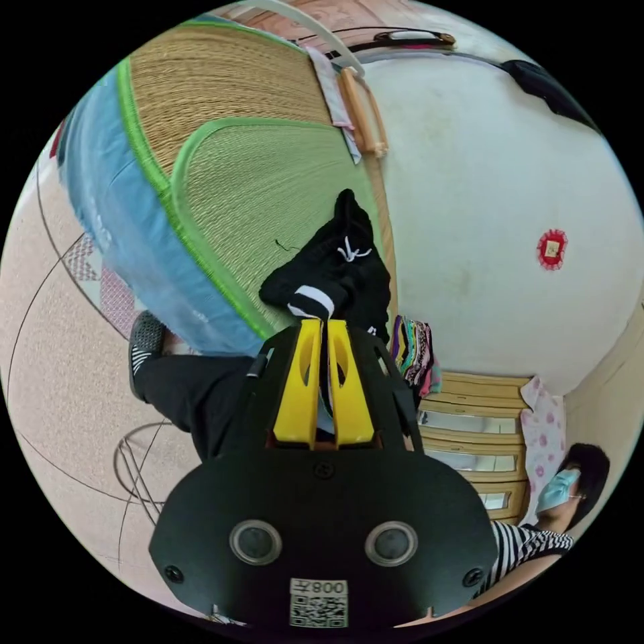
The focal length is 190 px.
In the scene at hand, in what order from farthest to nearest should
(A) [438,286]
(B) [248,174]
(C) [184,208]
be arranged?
(A) [438,286] → (B) [248,174] → (C) [184,208]

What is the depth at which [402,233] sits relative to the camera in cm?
103.7

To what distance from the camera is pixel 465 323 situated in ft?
4.405

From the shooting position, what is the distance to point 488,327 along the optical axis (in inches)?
49.22

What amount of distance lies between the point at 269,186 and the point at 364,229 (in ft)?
1.040

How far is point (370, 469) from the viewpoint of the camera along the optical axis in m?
0.047

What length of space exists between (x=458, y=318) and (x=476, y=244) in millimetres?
682

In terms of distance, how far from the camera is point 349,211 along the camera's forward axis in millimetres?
391

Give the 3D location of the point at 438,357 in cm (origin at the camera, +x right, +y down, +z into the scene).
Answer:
(122.9, 31.4, 180.2)

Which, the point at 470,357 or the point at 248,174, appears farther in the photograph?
the point at 470,357

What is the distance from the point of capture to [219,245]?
167mm

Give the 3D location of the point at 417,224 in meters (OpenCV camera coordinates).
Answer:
(0.556, -0.615, 0.946)

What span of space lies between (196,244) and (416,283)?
1.413 meters

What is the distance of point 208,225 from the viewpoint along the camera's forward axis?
0.151 m

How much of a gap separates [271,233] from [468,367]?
2.320 meters

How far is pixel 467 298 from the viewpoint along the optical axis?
116.9cm

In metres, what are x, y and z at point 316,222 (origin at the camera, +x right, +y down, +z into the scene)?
(-0.015, -0.204, 0.333)

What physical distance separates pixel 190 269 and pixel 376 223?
79.8 cm

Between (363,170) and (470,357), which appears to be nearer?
(363,170)

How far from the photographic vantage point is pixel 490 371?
161.6 cm

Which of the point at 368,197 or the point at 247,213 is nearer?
the point at 247,213

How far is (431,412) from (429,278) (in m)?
1.419

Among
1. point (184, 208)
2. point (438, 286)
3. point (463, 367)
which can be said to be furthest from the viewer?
point (463, 367)
